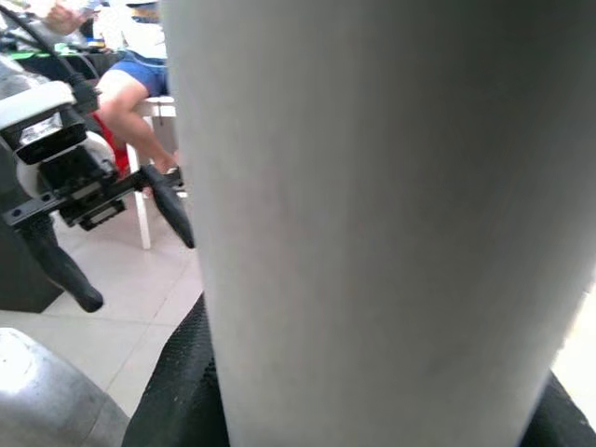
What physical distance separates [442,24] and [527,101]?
13mm

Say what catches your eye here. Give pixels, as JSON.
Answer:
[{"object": "chair", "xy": [160, 110]}]

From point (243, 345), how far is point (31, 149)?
9.41 inches

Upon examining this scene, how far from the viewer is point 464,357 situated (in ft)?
0.18

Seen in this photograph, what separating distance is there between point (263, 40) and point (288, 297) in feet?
0.11

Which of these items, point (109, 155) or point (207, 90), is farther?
point (109, 155)

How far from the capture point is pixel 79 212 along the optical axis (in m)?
0.24

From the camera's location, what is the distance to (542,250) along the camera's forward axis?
5.0 cm

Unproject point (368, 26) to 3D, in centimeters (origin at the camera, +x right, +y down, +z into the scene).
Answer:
(0.7, -2.1, 4.1)

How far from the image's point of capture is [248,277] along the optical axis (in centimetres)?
5.6

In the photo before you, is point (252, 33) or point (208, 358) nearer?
point (252, 33)

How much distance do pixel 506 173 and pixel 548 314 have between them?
0.083 feet

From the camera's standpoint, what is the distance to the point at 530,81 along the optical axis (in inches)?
1.61

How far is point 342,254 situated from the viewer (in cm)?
5.0

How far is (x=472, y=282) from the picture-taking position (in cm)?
5.0

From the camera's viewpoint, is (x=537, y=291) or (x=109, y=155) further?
(x=109, y=155)

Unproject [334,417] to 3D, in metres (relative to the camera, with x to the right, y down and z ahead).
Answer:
(0.006, 0.032, 0.061)

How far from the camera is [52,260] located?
240mm
